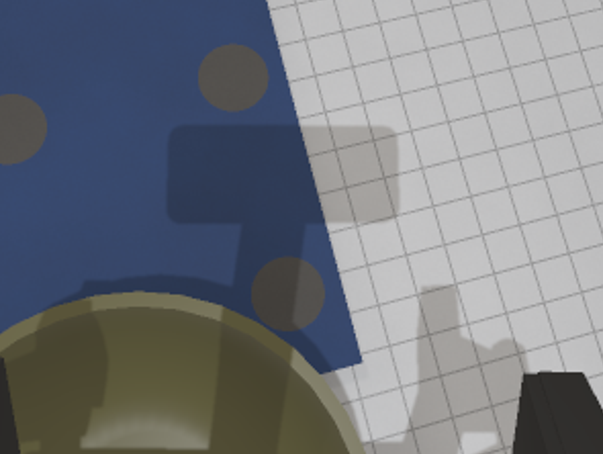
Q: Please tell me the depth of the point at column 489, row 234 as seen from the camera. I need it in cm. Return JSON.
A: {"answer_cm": 21.0}
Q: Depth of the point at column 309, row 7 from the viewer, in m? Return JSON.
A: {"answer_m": 0.216}
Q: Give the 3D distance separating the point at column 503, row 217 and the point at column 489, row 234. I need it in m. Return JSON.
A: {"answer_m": 0.006}
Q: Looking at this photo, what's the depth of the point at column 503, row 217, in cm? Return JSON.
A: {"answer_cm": 21.1}
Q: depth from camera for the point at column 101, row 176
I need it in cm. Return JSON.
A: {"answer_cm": 20.6}
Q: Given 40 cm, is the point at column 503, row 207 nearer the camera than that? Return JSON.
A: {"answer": true}
